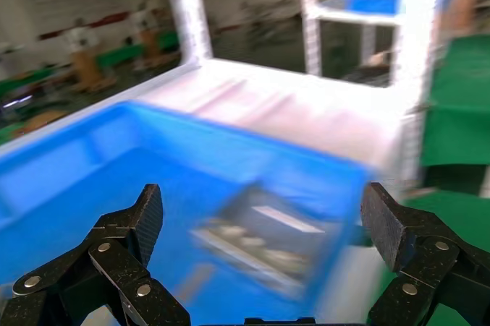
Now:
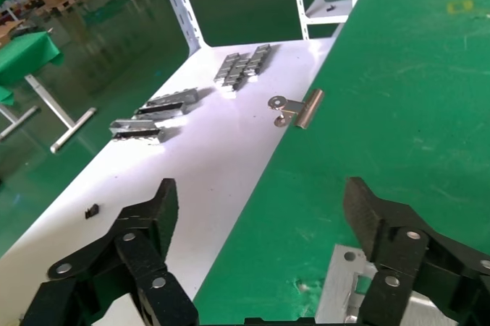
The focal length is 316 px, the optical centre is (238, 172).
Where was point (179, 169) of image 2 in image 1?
out of view
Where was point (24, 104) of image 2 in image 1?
hidden
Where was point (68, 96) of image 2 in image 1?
hidden
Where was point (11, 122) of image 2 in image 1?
hidden
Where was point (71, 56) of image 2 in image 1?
hidden
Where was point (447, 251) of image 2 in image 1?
on the gripper
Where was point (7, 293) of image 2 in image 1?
out of view
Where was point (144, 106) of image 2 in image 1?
hidden
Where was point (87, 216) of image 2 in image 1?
out of view
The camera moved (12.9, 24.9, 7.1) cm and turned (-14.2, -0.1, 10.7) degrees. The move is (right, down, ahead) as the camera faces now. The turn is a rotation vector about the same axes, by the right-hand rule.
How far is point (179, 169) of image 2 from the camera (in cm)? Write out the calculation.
Match in image 1: out of view, so can't triangulate
Depth by eye ≈ 60.0 cm
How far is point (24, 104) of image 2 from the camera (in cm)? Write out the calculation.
Match in image 1: hidden, so can't triangulate
Depth by eye ≈ 332.6 cm
